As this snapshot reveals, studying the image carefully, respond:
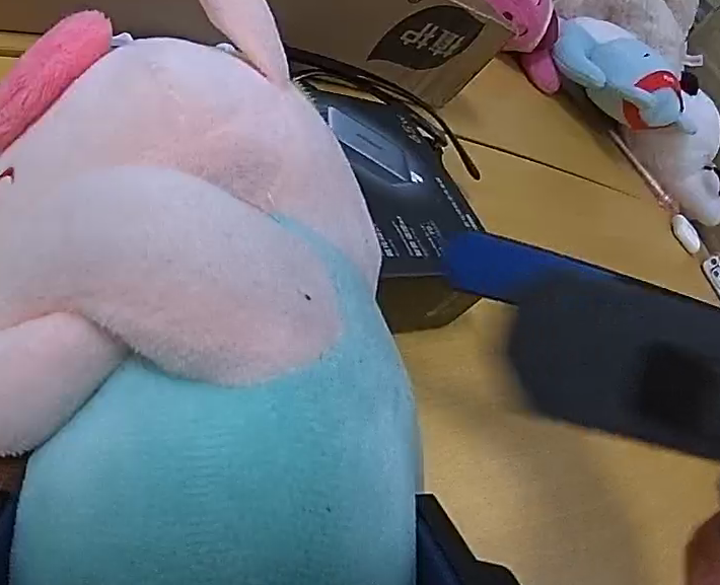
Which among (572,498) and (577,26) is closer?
(572,498)

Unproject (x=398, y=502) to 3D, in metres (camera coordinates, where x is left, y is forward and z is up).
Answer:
(-0.007, 0.098, -0.033)

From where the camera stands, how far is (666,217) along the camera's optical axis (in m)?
0.693

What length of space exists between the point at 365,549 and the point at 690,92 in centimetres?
73.2

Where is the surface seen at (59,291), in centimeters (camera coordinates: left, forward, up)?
(4.4, 8.5, 0.0)

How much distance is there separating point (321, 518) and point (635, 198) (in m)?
0.645

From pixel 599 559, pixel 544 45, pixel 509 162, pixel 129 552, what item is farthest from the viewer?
pixel 544 45

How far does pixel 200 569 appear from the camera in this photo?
78 mm

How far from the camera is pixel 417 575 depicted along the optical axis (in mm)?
99

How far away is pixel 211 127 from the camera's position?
10.1cm

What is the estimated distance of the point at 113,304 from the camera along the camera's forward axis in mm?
84

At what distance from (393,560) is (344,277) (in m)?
0.048

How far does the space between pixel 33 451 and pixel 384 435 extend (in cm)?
5.6

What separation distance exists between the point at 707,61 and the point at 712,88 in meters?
0.040

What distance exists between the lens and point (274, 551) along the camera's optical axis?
82mm

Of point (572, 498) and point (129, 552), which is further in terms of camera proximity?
point (572, 498)

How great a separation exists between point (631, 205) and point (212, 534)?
619 millimetres

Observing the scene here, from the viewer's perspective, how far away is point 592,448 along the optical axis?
0.298 meters

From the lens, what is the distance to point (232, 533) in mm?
80

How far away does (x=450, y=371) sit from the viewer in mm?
260

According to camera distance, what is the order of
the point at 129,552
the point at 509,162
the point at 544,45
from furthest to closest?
the point at 544,45
the point at 509,162
the point at 129,552

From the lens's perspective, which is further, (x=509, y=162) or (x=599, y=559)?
(x=509, y=162)

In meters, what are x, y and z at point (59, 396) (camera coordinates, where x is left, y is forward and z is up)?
(0.044, 0.083, -0.015)
